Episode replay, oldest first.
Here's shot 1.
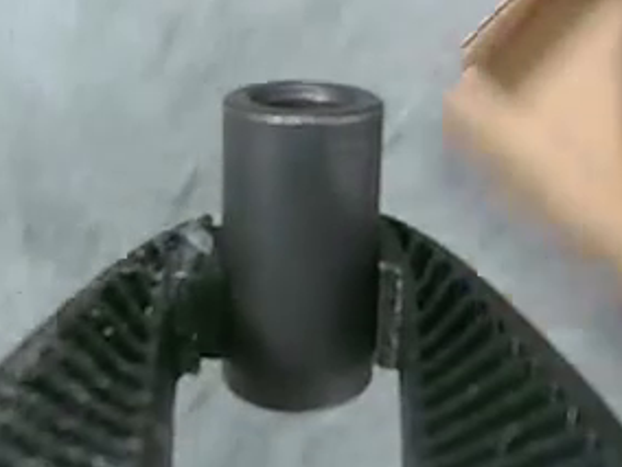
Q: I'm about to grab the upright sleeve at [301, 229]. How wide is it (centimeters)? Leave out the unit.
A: 2.0
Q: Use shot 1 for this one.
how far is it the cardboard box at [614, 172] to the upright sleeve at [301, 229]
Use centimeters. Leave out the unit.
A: 19.0
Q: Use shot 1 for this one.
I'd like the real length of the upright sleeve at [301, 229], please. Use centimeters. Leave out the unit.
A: 4.2
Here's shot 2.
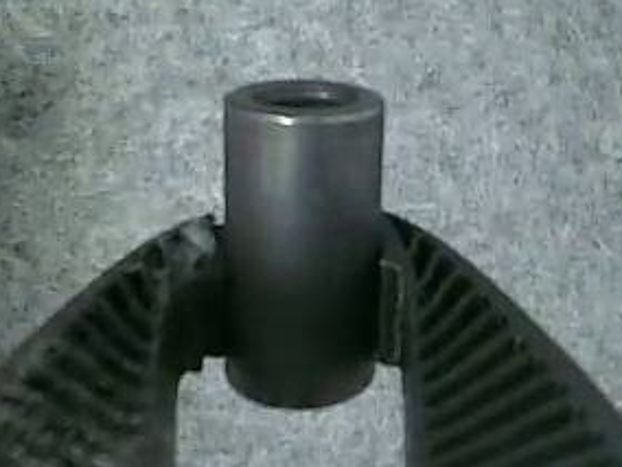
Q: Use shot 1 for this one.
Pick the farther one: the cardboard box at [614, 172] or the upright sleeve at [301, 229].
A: cardboard box
